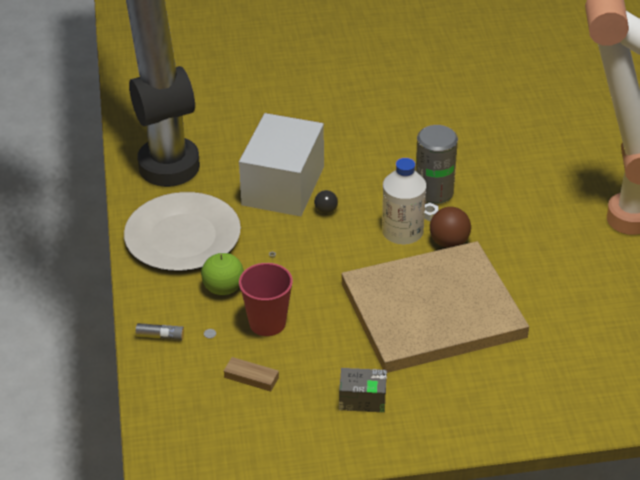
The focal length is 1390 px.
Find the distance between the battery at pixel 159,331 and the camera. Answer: Roughly 6.8 feet.
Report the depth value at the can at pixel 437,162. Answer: About 7.4 feet.
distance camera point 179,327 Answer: Approximately 6.8 feet.
